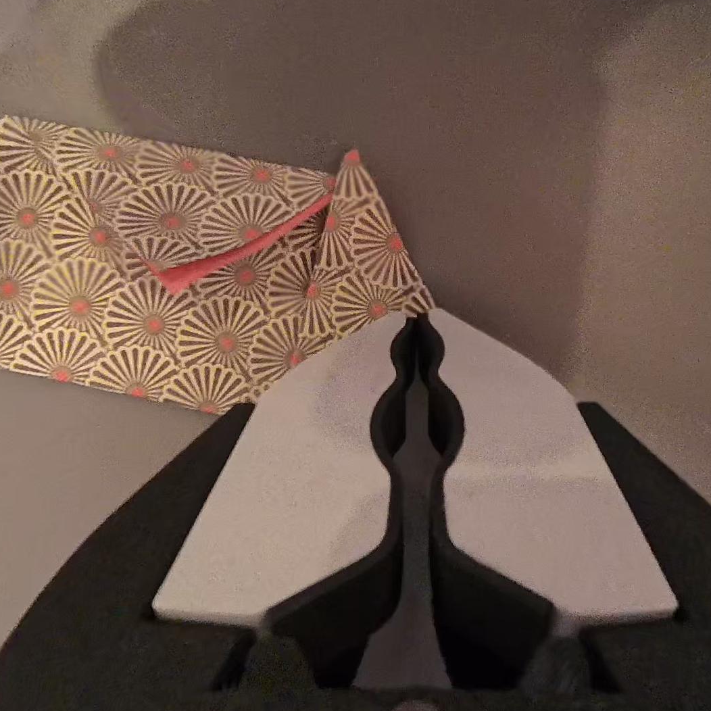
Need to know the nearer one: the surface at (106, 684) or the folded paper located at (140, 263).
It's the surface at (106, 684).

